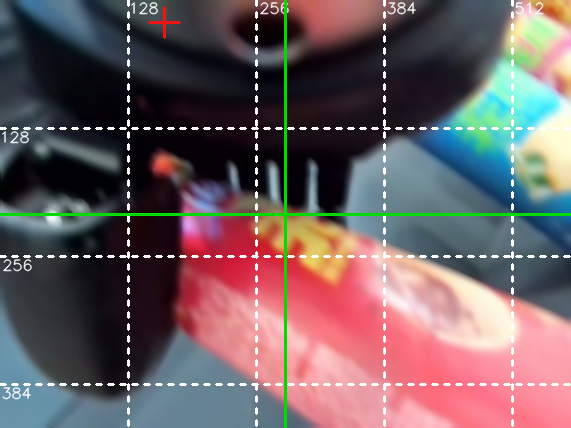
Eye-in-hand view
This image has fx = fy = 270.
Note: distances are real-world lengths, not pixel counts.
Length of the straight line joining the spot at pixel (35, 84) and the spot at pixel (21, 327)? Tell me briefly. Around 0.053 metres, point to point.
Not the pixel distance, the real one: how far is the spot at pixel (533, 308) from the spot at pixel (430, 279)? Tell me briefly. Roughly 0.030 metres in a straight line.
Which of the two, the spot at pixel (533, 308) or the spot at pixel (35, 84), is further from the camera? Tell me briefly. The spot at pixel (533, 308) is further away.
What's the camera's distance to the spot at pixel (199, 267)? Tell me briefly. 0.077 metres.
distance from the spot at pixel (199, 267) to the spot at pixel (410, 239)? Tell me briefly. About 0.270 metres.
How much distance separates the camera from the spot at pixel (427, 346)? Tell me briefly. Looks like 0.065 metres.
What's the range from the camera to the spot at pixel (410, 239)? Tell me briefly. It's 0.293 metres away.
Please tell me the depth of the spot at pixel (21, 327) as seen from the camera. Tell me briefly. About 0.062 metres from the camera.
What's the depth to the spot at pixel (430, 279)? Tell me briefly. Its depth is about 0.074 metres.
